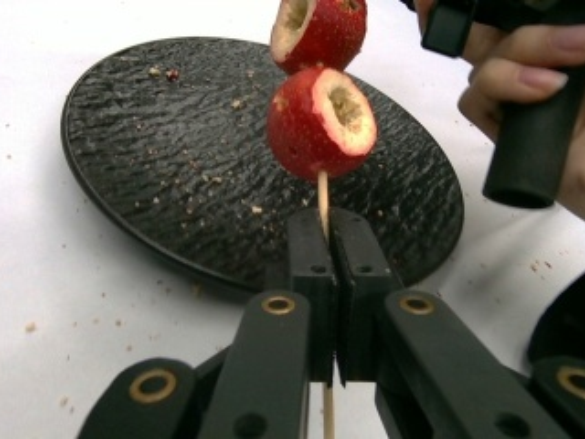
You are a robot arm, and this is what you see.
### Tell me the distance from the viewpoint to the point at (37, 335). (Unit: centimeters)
Around 12.9 cm

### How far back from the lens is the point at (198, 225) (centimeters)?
Around 16.0 cm

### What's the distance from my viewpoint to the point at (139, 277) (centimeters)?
Around 15.4 cm

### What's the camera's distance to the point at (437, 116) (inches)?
Around 13.3 in

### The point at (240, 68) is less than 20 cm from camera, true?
Nope

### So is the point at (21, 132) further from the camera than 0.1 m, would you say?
Yep

